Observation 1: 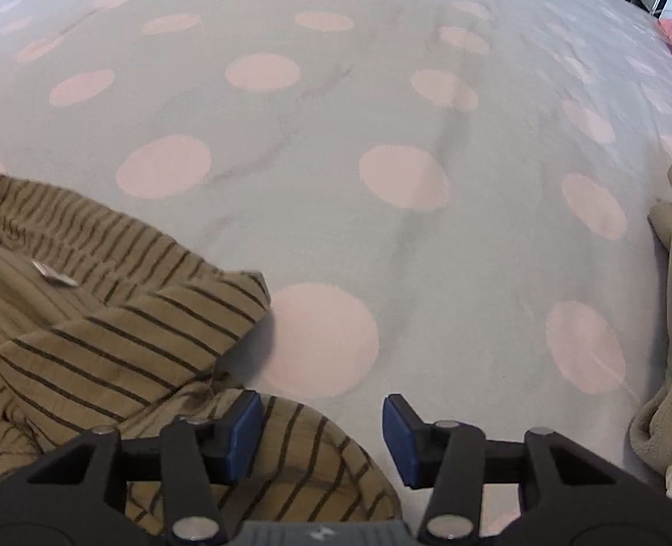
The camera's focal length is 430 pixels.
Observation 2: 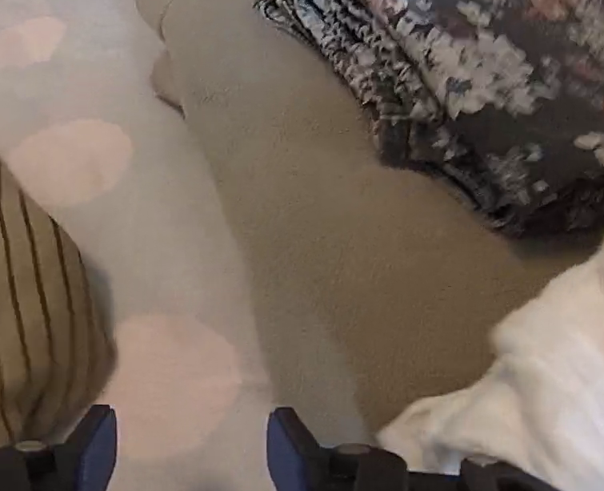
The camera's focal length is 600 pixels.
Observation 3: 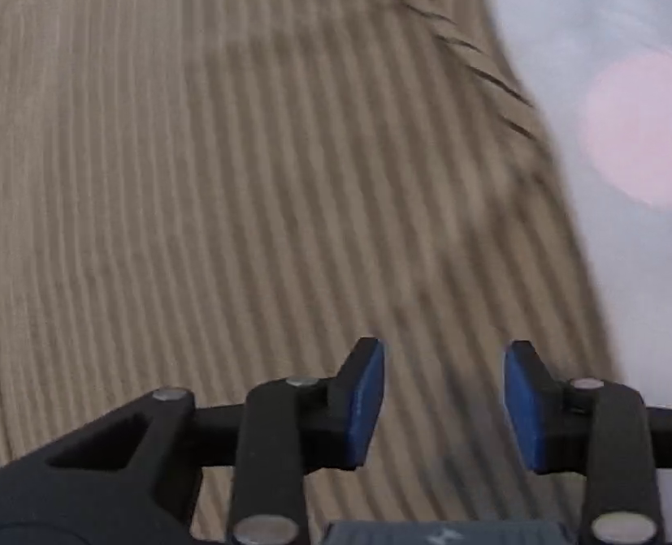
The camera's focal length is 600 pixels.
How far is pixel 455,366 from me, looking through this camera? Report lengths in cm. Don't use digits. twenty-one centimetres
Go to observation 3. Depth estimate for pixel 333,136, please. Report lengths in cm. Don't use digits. twenty-four centimetres
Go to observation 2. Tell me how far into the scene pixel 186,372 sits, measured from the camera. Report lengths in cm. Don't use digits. twenty-four centimetres
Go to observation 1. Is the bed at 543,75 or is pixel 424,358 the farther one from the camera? the bed at 543,75
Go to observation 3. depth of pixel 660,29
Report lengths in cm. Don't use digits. twenty-one centimetres
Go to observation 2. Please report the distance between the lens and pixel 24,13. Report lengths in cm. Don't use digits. forty-two centimetres
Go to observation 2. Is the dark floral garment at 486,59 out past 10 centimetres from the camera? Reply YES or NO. YES
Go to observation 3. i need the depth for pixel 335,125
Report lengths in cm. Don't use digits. twenty-four centimetres
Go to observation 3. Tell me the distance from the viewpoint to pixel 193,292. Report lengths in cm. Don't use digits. twenty-five centimetres
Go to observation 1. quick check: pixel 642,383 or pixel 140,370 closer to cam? pixel 140,370
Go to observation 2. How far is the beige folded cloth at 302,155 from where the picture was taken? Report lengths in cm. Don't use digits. twenty-four centimetres
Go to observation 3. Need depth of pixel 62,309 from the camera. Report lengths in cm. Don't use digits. twenty-eight centimetres
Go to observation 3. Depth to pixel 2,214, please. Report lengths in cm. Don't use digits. thirty-one centimetres
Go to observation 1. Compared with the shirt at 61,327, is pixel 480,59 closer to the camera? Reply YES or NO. NO
